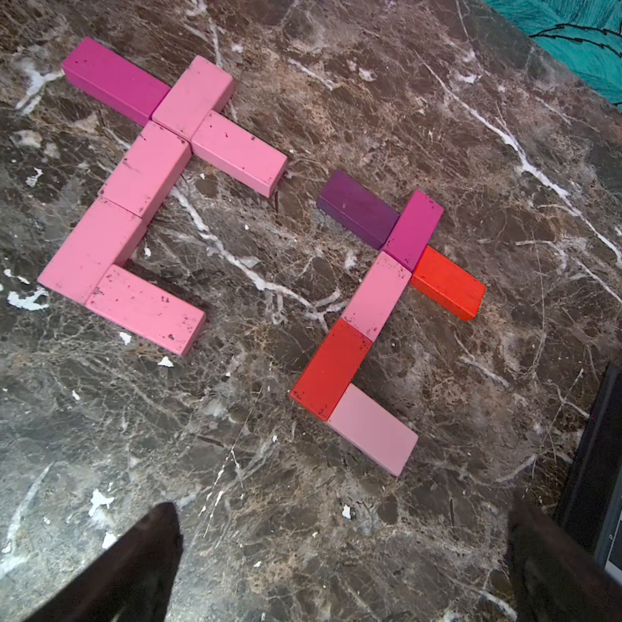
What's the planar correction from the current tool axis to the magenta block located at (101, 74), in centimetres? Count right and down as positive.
[-16.2, -12.0]

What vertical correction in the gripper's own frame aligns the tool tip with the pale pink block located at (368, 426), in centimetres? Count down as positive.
7.8

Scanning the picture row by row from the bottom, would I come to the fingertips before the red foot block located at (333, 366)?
yes

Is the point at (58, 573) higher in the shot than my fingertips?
no

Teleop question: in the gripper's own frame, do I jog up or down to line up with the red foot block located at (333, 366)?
down

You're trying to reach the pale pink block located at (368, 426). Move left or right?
right

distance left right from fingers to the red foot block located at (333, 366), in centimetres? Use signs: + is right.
-0.7

